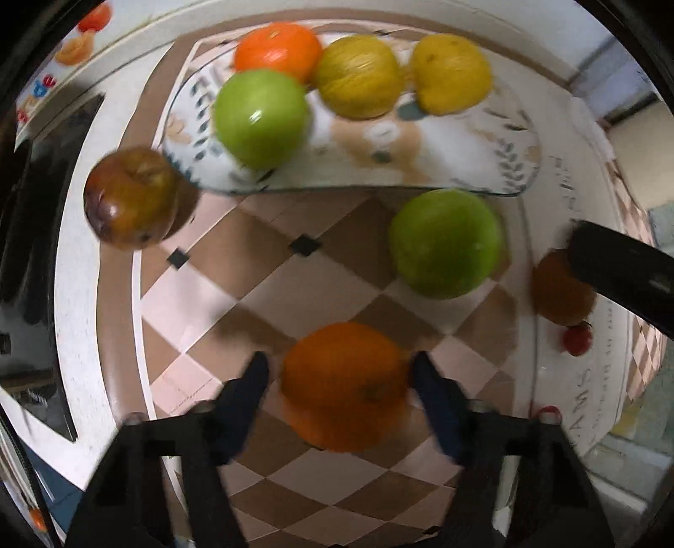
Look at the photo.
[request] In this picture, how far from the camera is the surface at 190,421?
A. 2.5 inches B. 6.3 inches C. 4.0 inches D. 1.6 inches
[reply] A
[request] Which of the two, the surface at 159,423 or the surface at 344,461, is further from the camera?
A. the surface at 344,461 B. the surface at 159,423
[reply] A
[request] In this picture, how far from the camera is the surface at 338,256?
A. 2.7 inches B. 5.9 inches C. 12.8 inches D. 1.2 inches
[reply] B
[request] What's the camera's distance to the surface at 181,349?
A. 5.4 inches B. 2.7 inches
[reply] A
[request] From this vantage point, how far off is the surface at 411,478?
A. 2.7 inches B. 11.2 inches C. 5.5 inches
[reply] C
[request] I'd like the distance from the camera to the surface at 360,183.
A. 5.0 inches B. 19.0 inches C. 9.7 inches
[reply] A
